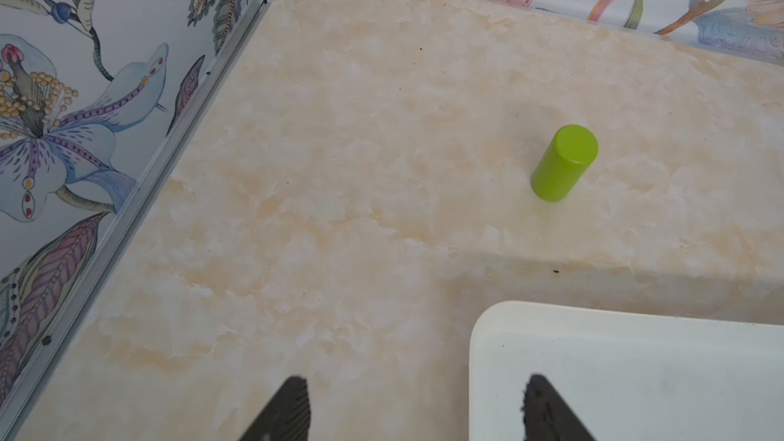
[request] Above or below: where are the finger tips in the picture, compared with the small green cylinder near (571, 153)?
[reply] In the picture, the finger tips are below the small green cylinder near (571, 153).
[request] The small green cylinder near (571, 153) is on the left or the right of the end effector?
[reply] Right.
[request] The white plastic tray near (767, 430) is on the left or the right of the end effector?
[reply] Right.
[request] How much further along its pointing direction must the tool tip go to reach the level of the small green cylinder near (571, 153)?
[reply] About 6.9 inches, forward only.
